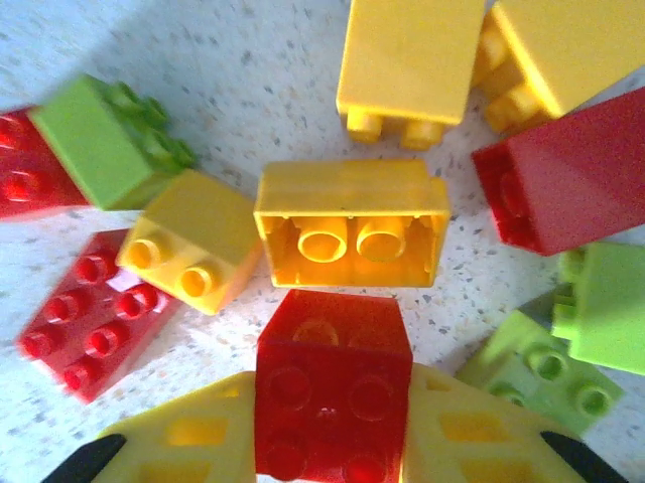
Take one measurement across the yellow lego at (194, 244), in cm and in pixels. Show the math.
Real span ~ 3.6 cm
Edge pixels: (168, 292), (227, 186)
Apparent span = sqrt((227 - 168)**2 + (292 - 186)**2) = 121 px
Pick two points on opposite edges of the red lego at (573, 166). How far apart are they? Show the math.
Real span ~ 3.0 cm
Edge pixels: (557, 121), (599, 237)
Apparent span = sqrt((599 - 557)**2 + (237 - 121)**2) = 123 px
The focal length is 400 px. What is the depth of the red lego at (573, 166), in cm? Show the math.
Distance from the camera = focal length * real span / apparent span = 400 * 3.0 / 123 = 9.8 cm
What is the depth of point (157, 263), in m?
0.10
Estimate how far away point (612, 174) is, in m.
0.09
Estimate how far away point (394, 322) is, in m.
0.09
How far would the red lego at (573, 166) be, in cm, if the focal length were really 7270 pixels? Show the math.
Distance from the camera = focal length * real span / apparent span = 7270 * 3.0 / 123 = 177.3 cm
